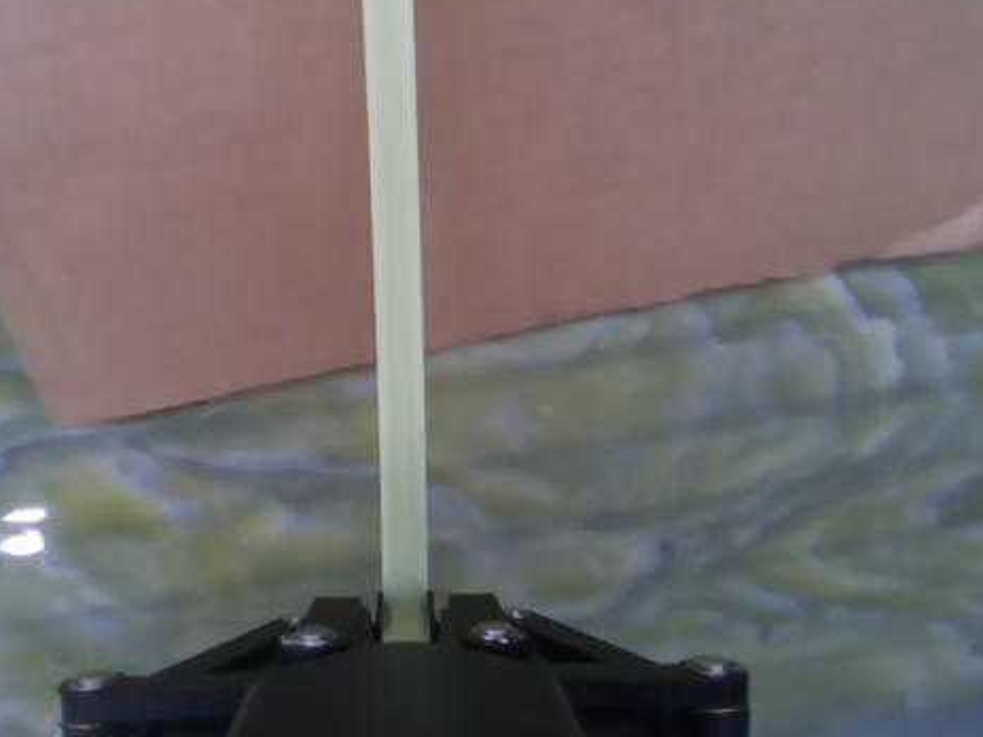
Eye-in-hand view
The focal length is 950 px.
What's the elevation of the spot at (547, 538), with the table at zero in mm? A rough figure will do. approximately 0 millimetres
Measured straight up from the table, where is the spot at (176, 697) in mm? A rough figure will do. approximately 161 millimetres
